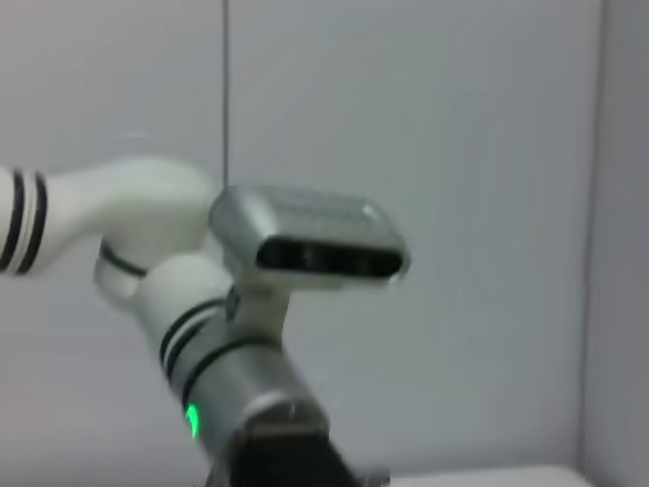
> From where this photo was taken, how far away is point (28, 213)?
520 mm
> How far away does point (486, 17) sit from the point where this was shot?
844 mm
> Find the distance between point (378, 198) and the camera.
858 mm
